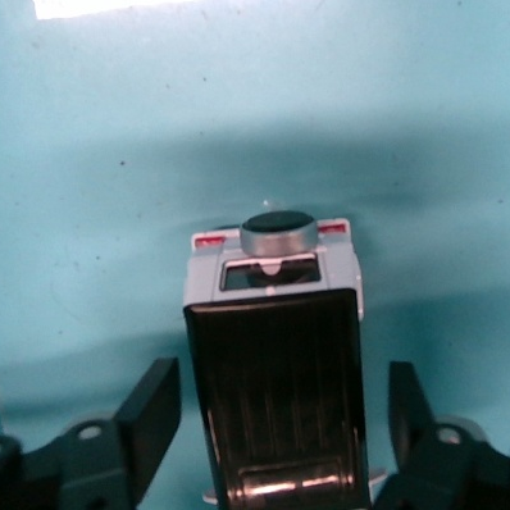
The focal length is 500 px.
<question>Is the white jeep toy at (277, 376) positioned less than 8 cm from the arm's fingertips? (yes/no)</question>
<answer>Yes</answer>
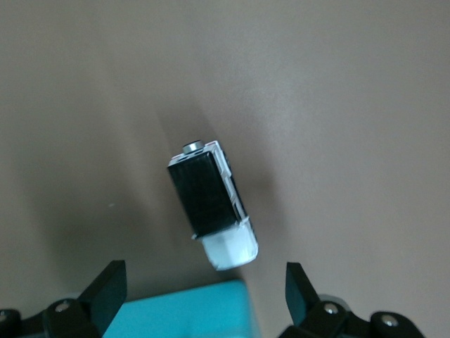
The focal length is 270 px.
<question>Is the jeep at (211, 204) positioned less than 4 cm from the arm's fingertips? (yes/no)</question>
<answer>No</answer>
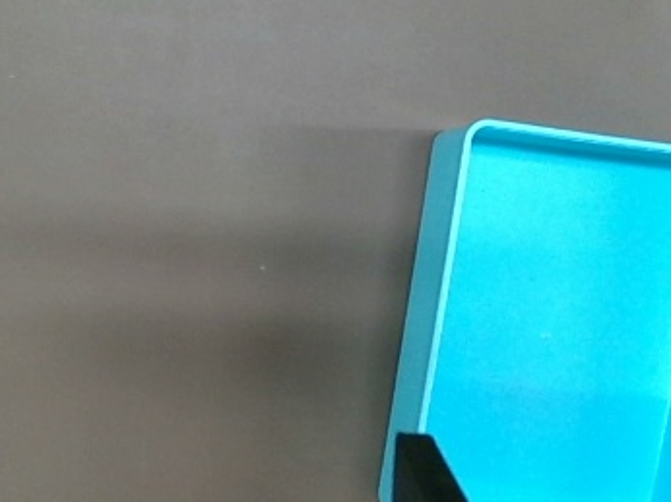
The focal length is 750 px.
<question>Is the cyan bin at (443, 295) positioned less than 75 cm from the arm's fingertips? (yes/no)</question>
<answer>Yes</answer>
